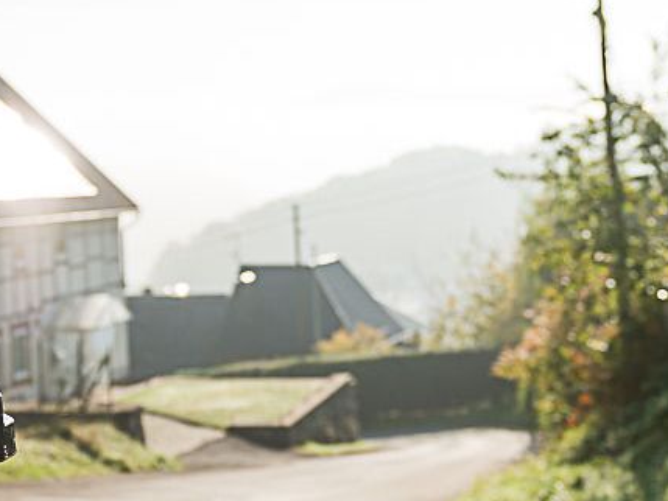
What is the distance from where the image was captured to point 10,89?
36806 mm

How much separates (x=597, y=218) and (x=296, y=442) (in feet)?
45.4

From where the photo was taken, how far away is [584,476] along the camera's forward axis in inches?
571

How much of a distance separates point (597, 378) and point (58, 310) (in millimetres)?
14477

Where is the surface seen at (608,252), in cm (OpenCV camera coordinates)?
(282, 2, 1758)

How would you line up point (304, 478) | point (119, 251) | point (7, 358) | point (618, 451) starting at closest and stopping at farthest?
1. point (618, 451)
2. point (304, 478)
3. point (7, 358)
4. point (119, 251)

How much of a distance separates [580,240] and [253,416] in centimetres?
1481

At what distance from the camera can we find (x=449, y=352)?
143ft

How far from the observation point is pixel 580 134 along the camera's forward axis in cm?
1831

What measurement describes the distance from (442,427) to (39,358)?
11.4 metres

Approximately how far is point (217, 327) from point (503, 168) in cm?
4761

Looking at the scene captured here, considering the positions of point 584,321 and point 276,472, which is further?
point 276,472

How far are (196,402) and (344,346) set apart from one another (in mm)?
17577

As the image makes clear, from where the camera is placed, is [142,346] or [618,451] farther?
[142,346]

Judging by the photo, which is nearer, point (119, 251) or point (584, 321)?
point (584, 321)

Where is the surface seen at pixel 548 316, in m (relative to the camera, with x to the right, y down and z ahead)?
(2.25, 0.70, 17.91)

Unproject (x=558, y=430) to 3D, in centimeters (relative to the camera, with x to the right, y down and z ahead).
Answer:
(233, 188, 1777)

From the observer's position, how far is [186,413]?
3236cm

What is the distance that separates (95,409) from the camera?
86.4ft

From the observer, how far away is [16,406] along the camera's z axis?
26.2 meters

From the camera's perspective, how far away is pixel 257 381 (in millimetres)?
41039

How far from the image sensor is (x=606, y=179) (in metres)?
18.2

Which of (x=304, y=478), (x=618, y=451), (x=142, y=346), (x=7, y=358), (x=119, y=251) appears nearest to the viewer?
(x=618, y=451)
